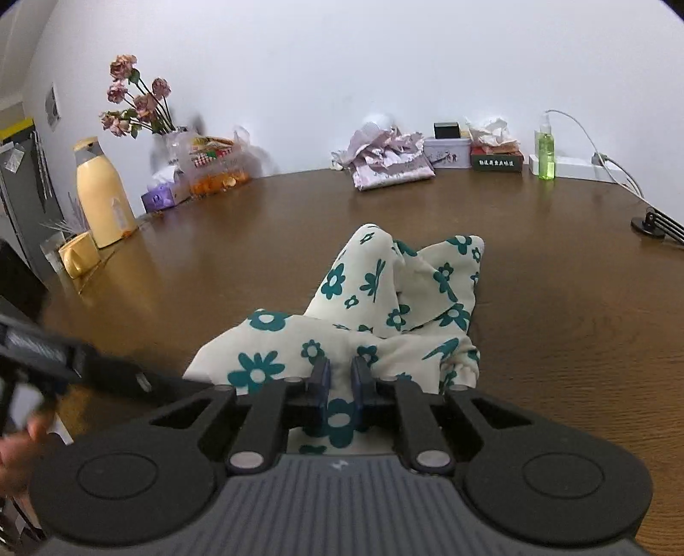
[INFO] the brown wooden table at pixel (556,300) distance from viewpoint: 0.217 m
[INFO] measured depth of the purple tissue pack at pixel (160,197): 0.808 m
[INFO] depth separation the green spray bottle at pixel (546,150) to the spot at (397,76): 0.143 m
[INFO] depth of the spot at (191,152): 0.755 m
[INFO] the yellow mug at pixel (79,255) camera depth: 0.515 m
